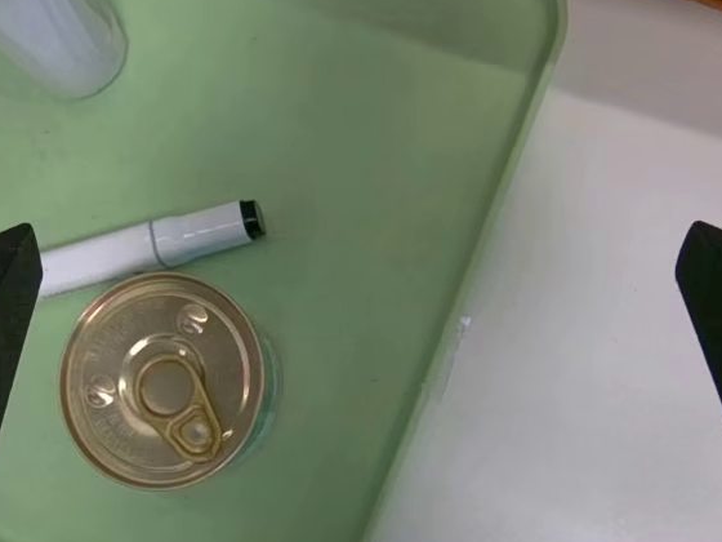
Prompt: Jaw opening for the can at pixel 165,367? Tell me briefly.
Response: About 0.066m, judging by the image.

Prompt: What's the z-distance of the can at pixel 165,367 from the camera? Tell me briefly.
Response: Looks like 0.260m.

